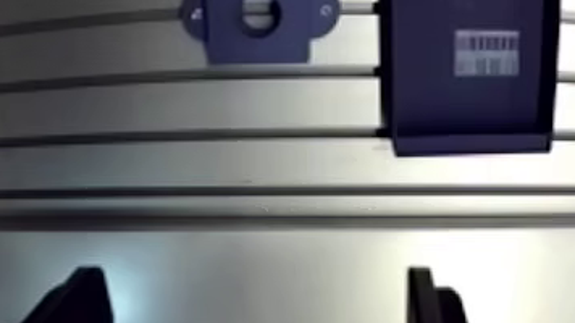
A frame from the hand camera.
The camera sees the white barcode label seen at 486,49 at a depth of 18.0 in.
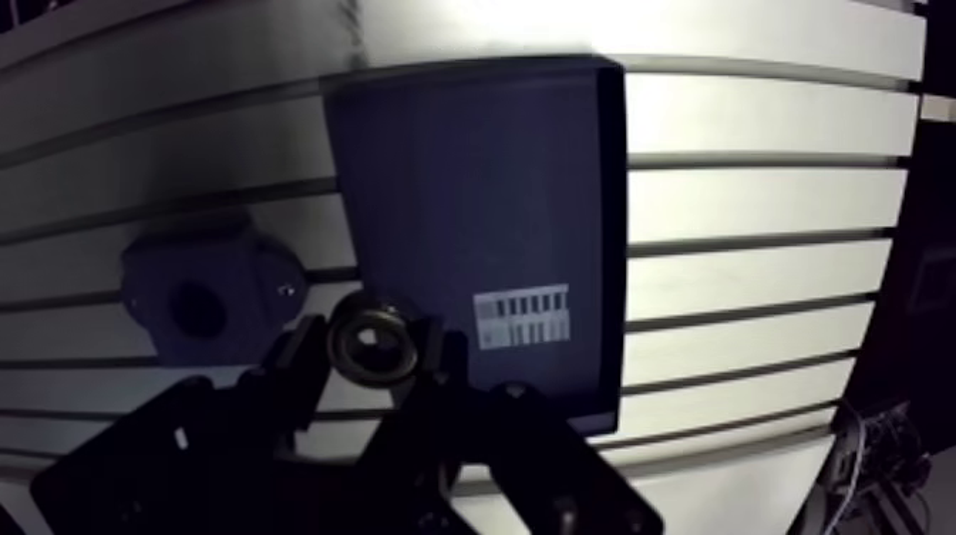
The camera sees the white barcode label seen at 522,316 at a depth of 11.5 in.
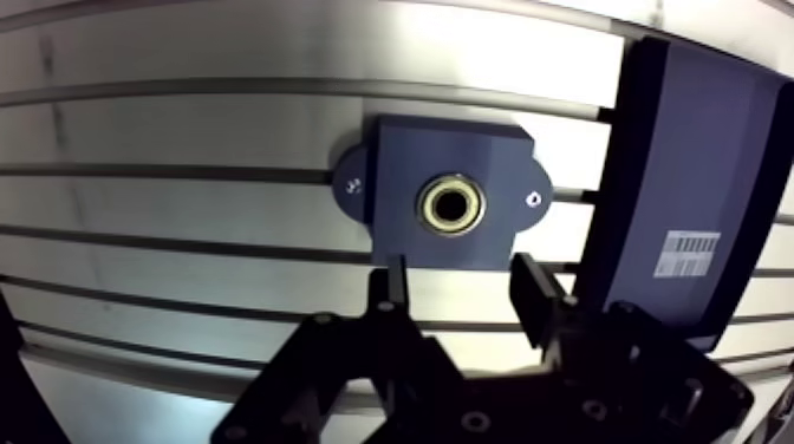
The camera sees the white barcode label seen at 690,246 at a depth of 10.0 in.
